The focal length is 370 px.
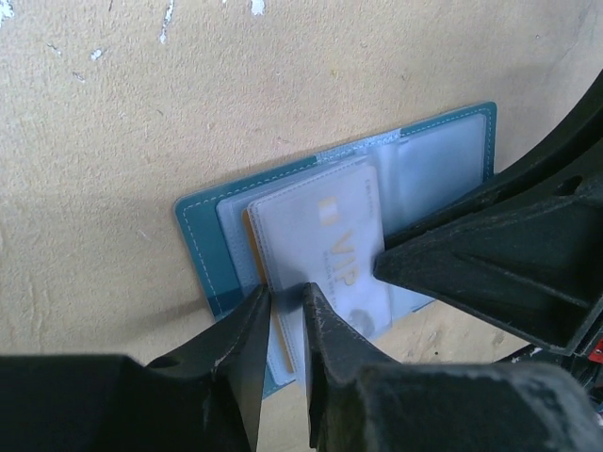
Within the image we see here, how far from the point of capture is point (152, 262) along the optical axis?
134 millimetres

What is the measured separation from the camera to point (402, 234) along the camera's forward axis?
17.1 cm

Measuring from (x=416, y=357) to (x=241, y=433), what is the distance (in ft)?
0.596

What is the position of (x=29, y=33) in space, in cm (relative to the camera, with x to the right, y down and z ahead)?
(-7.5, -5.3, 9.8)

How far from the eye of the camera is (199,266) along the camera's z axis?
0.464 feet

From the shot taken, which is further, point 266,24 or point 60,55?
point 266,24

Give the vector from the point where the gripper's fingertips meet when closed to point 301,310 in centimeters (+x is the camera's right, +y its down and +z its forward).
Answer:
(0.6, 1.0, 0.8)

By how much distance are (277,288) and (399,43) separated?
11.3cm

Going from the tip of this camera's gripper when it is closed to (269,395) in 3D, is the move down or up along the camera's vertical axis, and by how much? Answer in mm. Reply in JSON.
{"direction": "down", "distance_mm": 57}

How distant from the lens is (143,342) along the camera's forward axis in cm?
14.3

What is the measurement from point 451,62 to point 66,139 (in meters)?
0.159

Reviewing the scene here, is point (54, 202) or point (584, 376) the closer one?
point (54, 202)

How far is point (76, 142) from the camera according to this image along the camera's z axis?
11.1 centimetres

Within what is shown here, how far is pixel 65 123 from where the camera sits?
108 millimetres

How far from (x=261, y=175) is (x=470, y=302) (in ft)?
0.337

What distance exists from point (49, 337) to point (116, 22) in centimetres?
10.6

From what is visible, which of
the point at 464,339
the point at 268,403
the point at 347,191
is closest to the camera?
the point at 347,191

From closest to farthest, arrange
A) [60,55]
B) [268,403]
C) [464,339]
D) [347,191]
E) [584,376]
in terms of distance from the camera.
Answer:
1. [60,55]
2. [347,191]
3. [268,403]
4. [464,339]
5. [584,376]

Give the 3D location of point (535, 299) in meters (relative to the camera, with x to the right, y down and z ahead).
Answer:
(0.093, 0.029, 0.147)

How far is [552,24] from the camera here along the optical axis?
18.9cm

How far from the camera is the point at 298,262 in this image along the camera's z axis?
0.485 ft

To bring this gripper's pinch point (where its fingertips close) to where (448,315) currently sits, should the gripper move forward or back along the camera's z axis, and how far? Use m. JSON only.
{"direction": "forward", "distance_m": 0.084}

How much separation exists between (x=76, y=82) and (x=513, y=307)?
176 mm

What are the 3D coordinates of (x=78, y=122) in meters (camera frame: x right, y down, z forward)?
(-0.069, -0.032, 0.109)

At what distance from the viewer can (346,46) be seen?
5.55 inches

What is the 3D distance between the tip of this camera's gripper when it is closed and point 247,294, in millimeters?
16

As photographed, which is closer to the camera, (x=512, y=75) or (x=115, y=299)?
(x=115, y=299)
